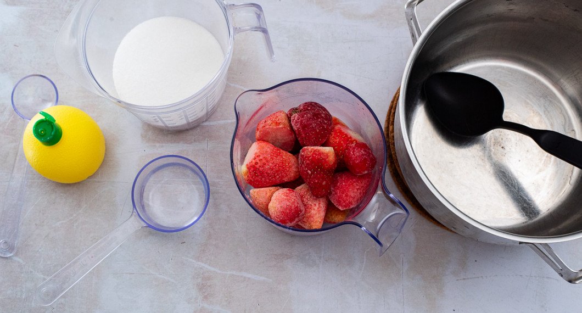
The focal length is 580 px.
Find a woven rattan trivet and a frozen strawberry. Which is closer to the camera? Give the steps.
Woven rattan trivet: pixel (396, 166), depth ≈ 42.1 cm
Frozen strawberry: pixel (269, 166), depth ≈ 37.0 cm
Comparison: 37.0 < 42.1
Answer: frozen strawberry
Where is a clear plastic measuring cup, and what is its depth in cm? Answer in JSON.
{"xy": [153, 209], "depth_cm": 42.4}
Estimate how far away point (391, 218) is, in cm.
37.2
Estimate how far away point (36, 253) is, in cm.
41.5
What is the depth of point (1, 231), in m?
0.415
